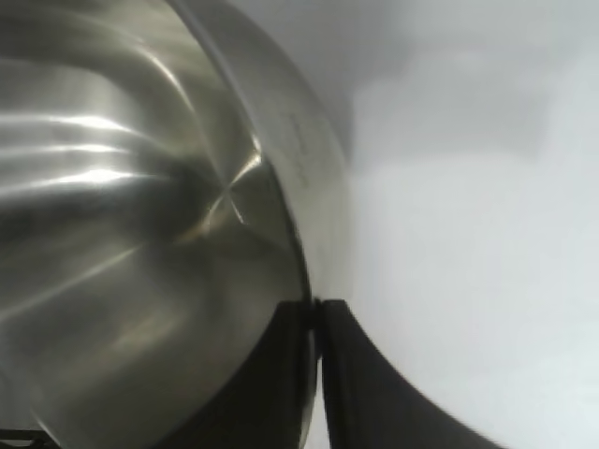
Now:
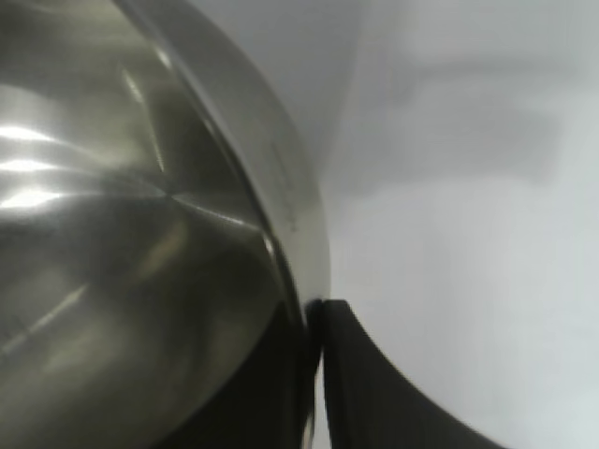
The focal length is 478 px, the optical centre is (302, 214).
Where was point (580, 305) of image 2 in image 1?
[400, 176]
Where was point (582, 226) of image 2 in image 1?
[395, 106]
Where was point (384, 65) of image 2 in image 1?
out of view
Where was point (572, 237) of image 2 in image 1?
[388, 116]
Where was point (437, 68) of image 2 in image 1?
out of view
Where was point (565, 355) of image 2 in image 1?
[393, 222]
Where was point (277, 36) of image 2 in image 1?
out of view
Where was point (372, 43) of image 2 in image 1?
out of view
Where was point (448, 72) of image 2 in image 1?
out of view
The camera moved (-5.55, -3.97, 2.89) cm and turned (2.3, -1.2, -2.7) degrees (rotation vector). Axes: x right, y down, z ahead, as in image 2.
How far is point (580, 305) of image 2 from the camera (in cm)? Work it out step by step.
Match in image 1: (400, 176)
Lens distortion: small
Corrected for the turn = (400, 176) rotated by (-2.3, 1.2, 2.7) degrees = (411, 200)
Parallax in x = 411 − 580 = -169 px
Pixels from centre = 411 − 302 = 109 px
Depth = (focal length × move right − pixels from centre × move ahead) ÷ parallax = (478 × (-5.55) − 109 × 2.89) ÷ (-169) = (-2652.9 − 315.01) ÷ (-169) = -2967.91 ÷ (-169) = 17.6 cm
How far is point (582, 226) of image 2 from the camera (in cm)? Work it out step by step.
Match in image 1: (395, 106)
Lens distortion: small
Corrected for the turn = (395, 106) rotated by (-2.3, 1.2, 2.7) degrees = (409, 130)
Parallax in x = 409 − 582 = -173 px
Pixels from centre = 409 − 302 = 107 px
Depth = (focal length × move right − pixels from centre × move ahead) ÷ parallax = (478 × (-5.55) − 107 × 2.89) ÷ (-173) = (-2652.9 − 309.23) ÷ (-173) = -2962.13 ÷ (-173) = 17.1 cm
